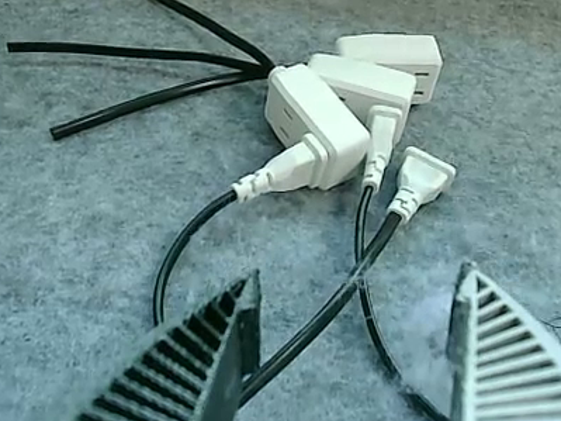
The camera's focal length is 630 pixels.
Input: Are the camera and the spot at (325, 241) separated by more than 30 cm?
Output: Nope.
